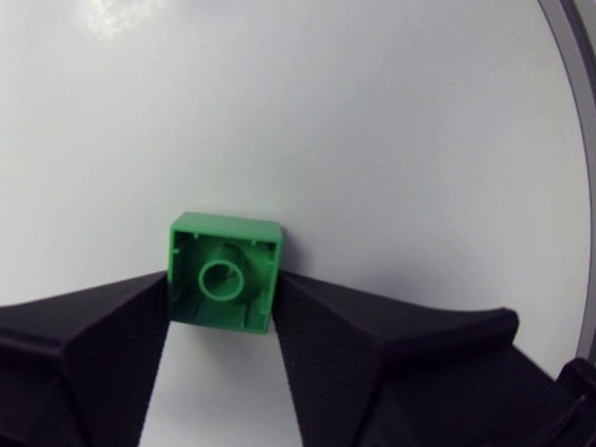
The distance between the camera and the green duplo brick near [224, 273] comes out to 107 mm.
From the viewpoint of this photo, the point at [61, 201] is 101 mm away.
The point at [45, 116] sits 91 mm from the camera.
